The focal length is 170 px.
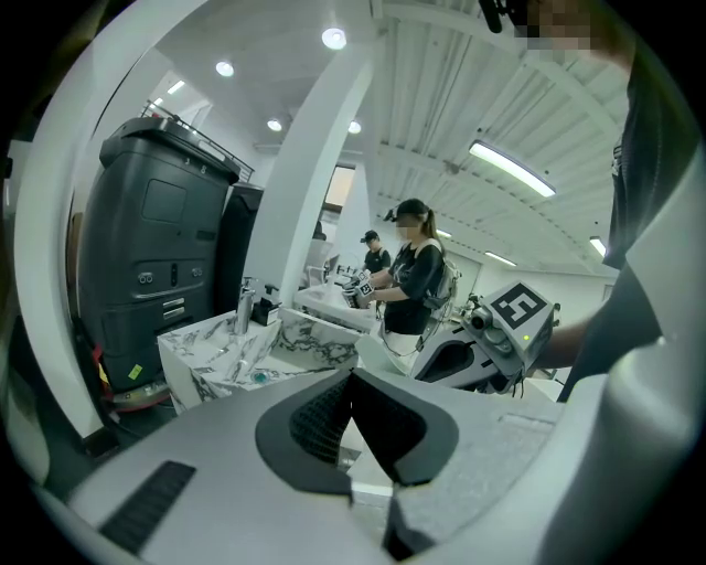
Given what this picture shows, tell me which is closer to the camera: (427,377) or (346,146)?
(427,377)

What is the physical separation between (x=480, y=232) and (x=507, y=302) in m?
5.039

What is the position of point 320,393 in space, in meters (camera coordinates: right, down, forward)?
(-0.016, 0.053, 0.072)

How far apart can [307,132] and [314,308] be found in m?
0.951

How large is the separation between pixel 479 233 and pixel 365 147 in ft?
12.461

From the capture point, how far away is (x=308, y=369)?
0.585m

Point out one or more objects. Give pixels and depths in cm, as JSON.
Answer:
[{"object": "sink", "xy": [210, 356], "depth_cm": 30.1}]

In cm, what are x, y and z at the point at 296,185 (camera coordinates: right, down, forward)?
(-26.4, -45.8, 69.4)

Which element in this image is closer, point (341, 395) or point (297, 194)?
point (341, 395)

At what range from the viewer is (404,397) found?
6.3cm

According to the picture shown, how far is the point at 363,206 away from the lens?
4885mm

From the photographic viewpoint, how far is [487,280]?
4.671 metres

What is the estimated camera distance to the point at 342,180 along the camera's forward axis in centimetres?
495.3

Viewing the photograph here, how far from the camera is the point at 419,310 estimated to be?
0.911 meters

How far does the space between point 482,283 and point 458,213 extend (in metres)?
2.799

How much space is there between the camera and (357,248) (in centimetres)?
508.1

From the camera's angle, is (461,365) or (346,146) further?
(346,146)

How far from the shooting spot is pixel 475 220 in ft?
10.736
